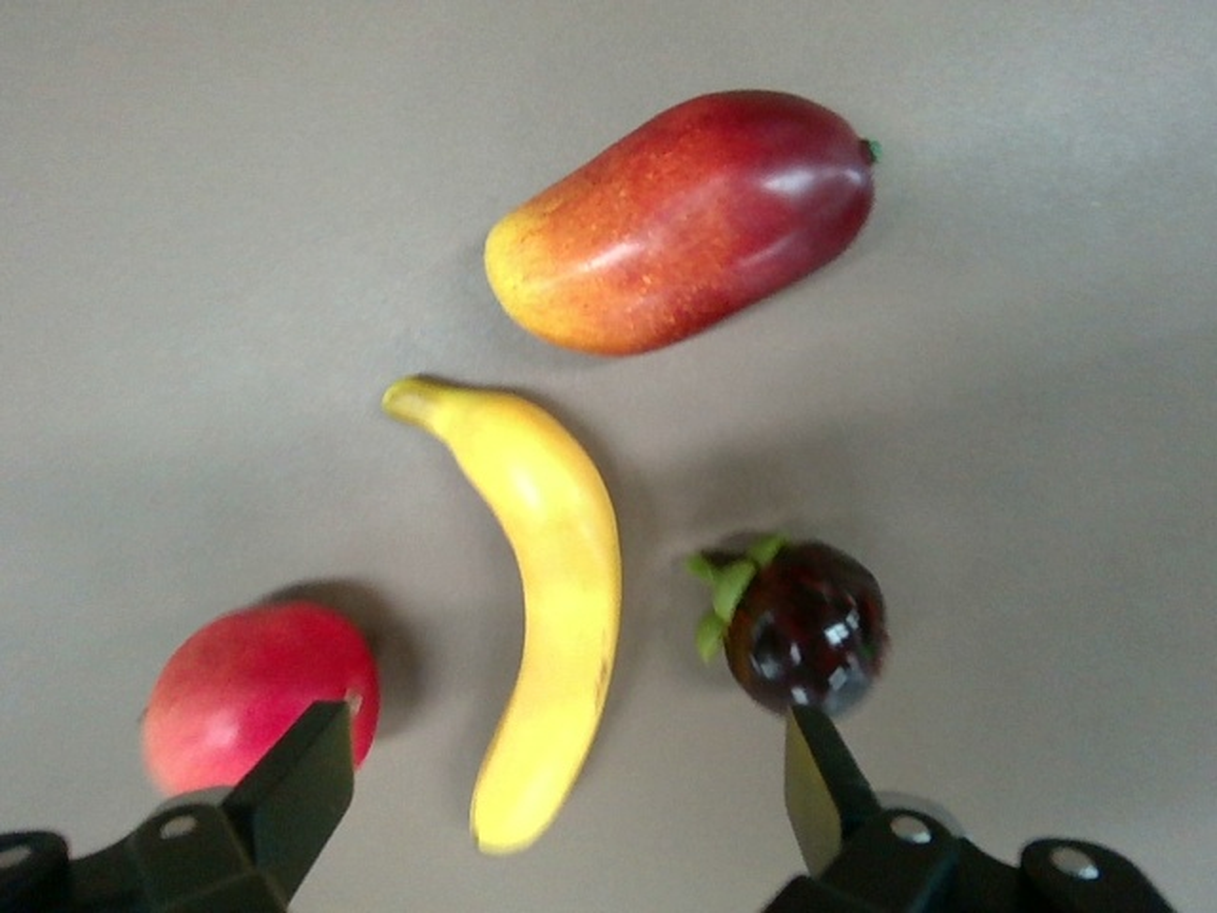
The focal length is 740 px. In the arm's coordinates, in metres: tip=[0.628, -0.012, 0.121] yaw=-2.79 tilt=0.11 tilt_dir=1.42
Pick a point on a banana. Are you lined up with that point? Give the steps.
Banana: pixel (552, 592)
Where the gripper would land: (599, 593)
Error right in the image ~ -0.017 m
Error up in the image ~ 0.001 m
Image right, in the arm's axes = (cos(yaw), sin(yaw)) = (cos(-2.79), sin(-2.79)) = (-0.939, -0.344)
Image up, in the arm's axes = (-sin(yaw), cos(yaw)) = (0.344, -0.939)
Move = error right * image right + error up * image up = -0.017 * (-0.939, -0.344) + 0.001 * (0.344, -0.939) = (0.016, 0.005) m
New position = tip + move = (0.628, -0.012) + (0.016, 0.005) = (0.644, -0.007) m
Length of the move = sqrt(0.016**2 + 0.005**2) = 0.017 m
Lined up (within 0.02 m)? 0.017 < 0.02, so yes
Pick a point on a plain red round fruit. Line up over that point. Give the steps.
Plain red round fruit: pixel (257, 695)
Where the gripper would land: (599, 593)
Error right in the image ~ -0.113 m
Error up in the image ~ -0.027 m
Image right, in the arm's axes = (cos(yaw), sin(yaw)) = (cos(-2.79), sin(-2.79)) = (-0.939, -0.344)
Image up, in the arm's axes = (-sin(yaw), cos(yaw)) = (0.344, -0.939)
Move = error right * image right + error up * image up = -0.113 * (-0.939, -0.344) + (-0.027) * (0.344, -0.939) = (0.097, 0.064) m
New position = tip + move = (0.628, -0.012) + (0.097, 0.064) = (0.725, 0.052) m
Length of the move = sqrt(0.097**2 + 0.064**2) = 0.116 m
Already lined up (within 0.02 m)? 0.116 >= 0.02, so no
